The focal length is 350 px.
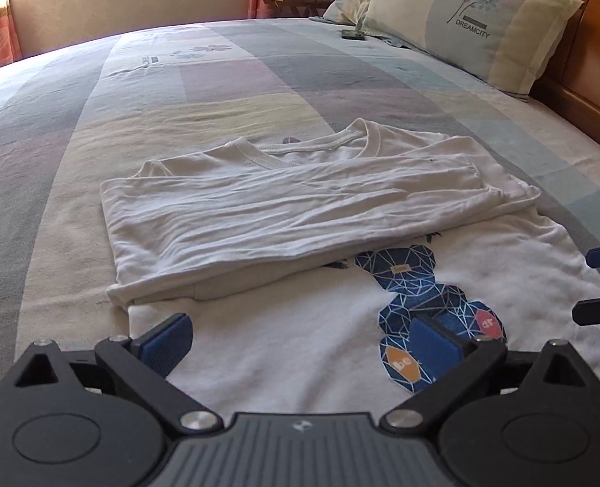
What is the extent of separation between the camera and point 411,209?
30.0cm

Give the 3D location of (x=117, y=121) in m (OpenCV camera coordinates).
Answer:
(-0.253, -0.168, 0.418)

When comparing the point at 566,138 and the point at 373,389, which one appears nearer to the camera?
the point at 373,389

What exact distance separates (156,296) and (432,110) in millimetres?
512

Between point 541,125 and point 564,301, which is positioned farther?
point 541,125

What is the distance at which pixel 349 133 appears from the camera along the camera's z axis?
0.42m

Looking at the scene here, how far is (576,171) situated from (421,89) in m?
0.33

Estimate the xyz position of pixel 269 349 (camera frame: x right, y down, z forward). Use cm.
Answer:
(-1.8, 6.4, 20.6)

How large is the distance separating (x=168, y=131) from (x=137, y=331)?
294mm

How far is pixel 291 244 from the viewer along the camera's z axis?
0.839 ft

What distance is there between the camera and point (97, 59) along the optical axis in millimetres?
715

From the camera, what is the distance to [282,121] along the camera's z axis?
438mm

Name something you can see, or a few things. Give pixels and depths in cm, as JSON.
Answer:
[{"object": "pillow", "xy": [470, 8], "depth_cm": 67.9}]

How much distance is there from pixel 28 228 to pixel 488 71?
3.186ft

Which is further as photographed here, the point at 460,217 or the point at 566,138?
the point at 566,138

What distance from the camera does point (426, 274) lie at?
10.27 inches

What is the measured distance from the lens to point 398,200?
313mm

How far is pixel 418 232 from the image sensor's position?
11.09 inches
